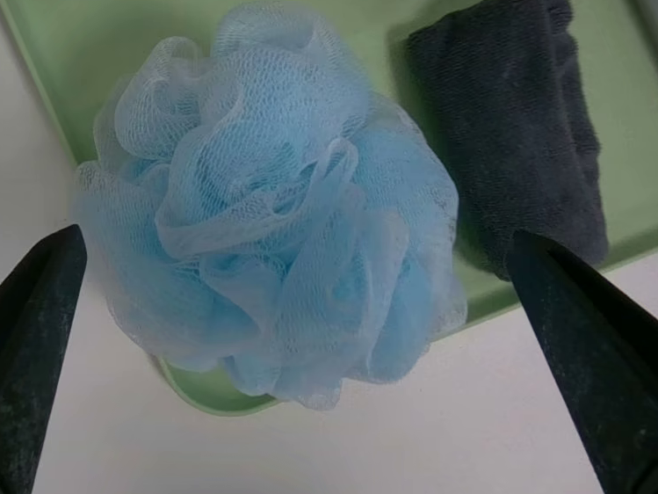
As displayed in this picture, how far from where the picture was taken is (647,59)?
0.295 metres

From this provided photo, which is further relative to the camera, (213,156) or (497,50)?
(497,50)

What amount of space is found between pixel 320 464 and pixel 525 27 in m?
0.225

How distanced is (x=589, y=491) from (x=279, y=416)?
0.184m

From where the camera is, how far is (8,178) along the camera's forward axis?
0.793 ft

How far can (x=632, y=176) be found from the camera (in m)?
0.303

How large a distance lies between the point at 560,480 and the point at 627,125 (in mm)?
192

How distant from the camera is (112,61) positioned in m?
0.242

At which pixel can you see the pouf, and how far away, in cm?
(265, 207), 14.4 cm

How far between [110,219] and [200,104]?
0.135 ft

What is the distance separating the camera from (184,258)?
0.152 meters

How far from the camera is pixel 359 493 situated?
0.304 meters

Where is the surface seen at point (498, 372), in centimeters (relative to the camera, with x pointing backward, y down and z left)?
(-30.9, 6.6, -8.8)

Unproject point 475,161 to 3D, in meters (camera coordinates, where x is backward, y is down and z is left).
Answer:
(-0.251, -0.036, -0.061)

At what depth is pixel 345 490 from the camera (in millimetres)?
303

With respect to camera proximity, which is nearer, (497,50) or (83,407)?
(497,50)

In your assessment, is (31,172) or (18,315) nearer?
(18,315)

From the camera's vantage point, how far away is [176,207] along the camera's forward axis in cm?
14.5
